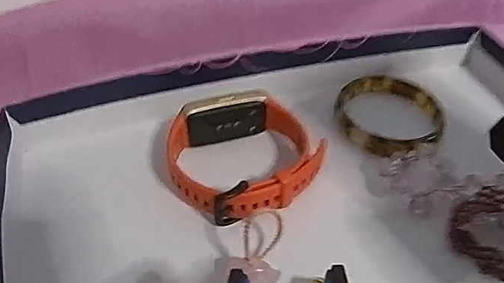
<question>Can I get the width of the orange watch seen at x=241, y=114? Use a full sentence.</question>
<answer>Width-wise, the orange watch seen at x=241, y=114 comes in at 6.7 centimetres.</answer>
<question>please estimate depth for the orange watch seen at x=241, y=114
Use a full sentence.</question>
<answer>The range from the camera to the orange watch seen at x=241, y=114 is 22.4 centimetres.</answer>
